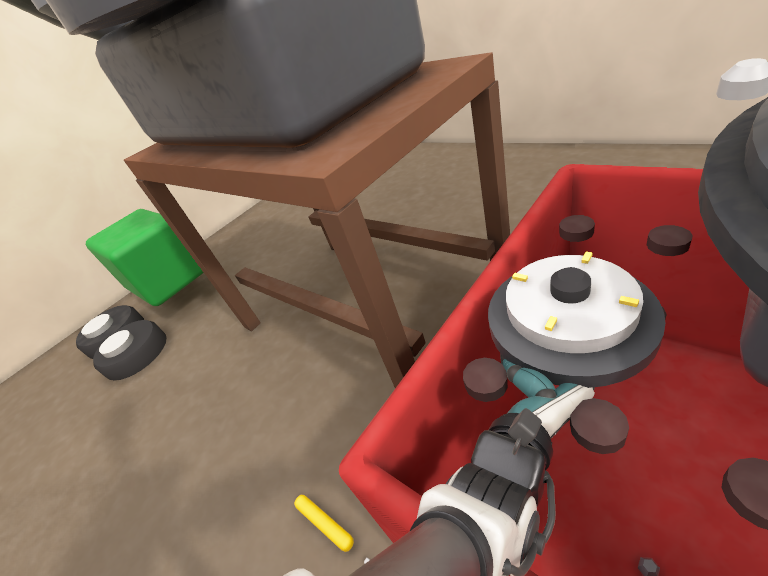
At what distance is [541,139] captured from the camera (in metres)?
1.975

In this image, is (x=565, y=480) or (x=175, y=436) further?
(x=175, y=436)

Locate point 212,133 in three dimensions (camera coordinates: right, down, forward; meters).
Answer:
(-0.354, -0.319, 0.793)

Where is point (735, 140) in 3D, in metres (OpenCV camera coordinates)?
(0.388, -0.163, 0.424)

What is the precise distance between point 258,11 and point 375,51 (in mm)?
249

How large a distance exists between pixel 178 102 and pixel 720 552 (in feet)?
4.229

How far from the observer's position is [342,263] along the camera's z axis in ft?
2.272

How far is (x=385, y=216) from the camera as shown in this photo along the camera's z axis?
1.865 m

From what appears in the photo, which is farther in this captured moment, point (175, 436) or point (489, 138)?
point (175, 436)

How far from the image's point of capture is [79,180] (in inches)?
68.35

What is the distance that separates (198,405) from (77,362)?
0.806 metres

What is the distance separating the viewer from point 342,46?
2.204 ft

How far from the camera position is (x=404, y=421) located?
0.506 meters

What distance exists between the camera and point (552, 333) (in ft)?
1.415

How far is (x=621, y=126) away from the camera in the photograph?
5.652 feet

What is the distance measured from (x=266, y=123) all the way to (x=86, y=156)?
1.600m

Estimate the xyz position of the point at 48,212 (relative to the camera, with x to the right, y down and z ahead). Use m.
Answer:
(-1.466, -0.330, 1.681)

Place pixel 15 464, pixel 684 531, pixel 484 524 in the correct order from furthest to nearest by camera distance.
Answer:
pixel 15 464
pixel 684 531
pixel 484 524

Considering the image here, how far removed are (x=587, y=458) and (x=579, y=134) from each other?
1.602 m

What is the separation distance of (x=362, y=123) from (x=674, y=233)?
0.541 m

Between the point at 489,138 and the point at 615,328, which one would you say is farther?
the point at 489,138

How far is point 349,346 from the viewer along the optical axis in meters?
1.281

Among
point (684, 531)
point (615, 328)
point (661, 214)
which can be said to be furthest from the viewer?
point (661, 214)
